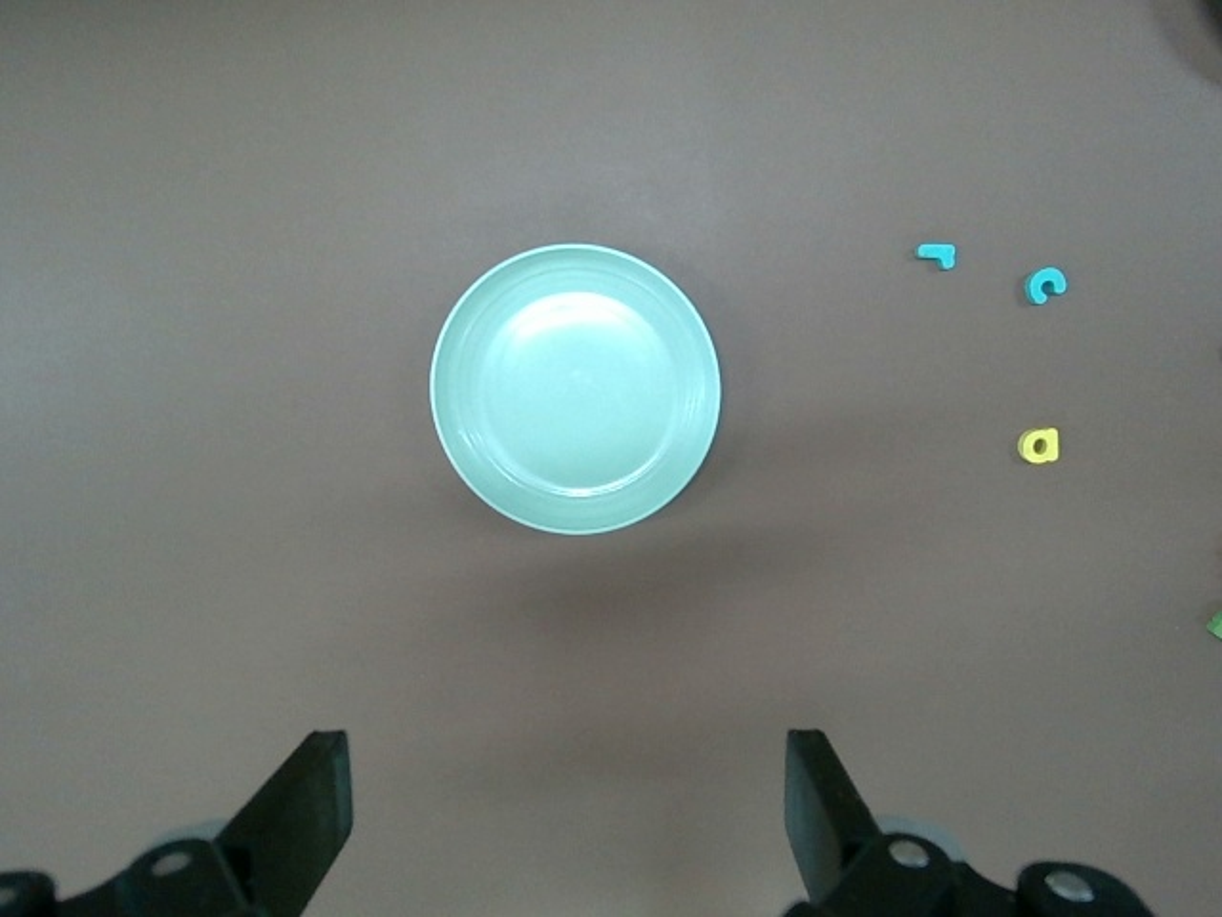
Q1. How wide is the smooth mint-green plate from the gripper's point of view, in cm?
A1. Roughly 19.6 cm

